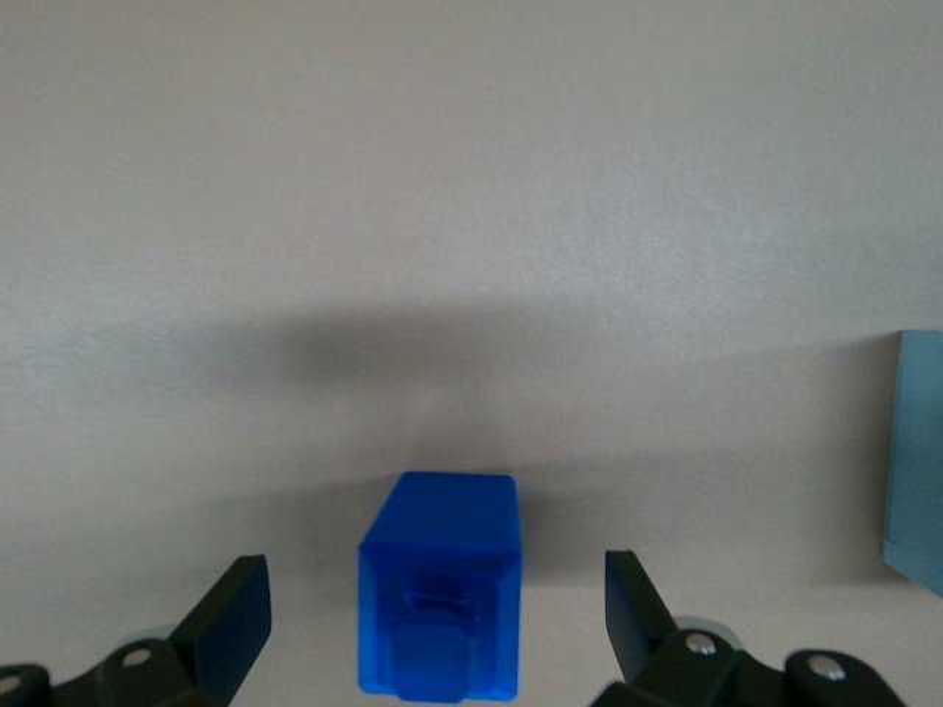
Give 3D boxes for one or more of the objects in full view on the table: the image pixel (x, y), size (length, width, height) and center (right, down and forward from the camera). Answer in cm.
- light blue box: [439, 578], [4.5, 4.5, 7.6], [-0.8, 7.0, 18.5] cm

